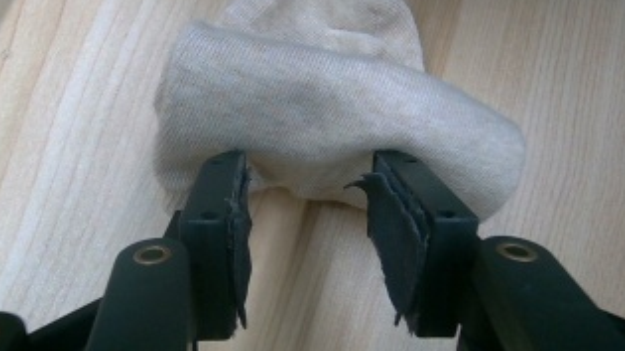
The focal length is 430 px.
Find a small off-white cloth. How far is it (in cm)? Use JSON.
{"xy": [296, 84], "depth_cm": 9.7}
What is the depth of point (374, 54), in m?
0.144
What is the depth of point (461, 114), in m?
0.100
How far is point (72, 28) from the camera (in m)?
0.157
